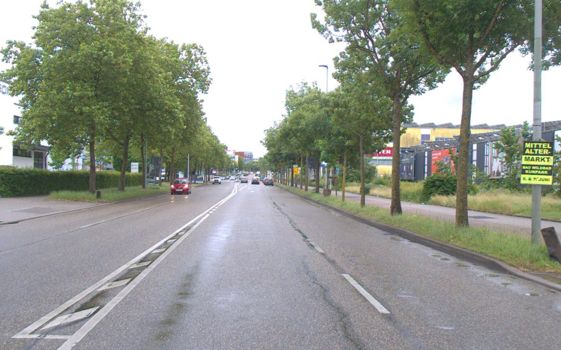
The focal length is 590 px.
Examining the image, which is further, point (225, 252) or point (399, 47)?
point (399, 47)

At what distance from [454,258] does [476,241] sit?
1.45m

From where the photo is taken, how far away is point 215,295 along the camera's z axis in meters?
7.61

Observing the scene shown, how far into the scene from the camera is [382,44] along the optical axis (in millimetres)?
21428

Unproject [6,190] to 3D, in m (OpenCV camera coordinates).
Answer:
(-16.28, 0.89, 34.31)

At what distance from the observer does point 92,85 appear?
34.4 meters

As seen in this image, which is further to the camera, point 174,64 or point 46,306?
point 174,64

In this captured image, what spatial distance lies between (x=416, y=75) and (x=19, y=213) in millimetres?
17145

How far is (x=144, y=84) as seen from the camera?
36837 millimetres

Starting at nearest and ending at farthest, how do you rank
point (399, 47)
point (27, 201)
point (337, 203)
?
point (399, 47) < point (27, 201) < point (337, 203)

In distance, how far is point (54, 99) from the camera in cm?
3320

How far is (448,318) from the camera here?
6925 millimetres

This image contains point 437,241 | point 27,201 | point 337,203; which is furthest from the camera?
point 337,203

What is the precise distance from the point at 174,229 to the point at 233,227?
2.14 meters

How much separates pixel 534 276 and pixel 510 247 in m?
1.91

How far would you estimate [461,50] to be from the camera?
1651cm

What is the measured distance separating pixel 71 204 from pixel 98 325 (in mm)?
27087

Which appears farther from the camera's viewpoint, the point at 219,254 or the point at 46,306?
the point at 219,254

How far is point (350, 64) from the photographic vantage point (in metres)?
26.6

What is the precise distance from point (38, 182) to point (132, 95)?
8975 mm

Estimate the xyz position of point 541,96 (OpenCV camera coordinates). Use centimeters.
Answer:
(545, -156, 1240)

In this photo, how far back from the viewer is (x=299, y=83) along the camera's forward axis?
60921 mm

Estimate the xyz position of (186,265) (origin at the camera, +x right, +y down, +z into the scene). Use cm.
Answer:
(-163, 150, 1009)
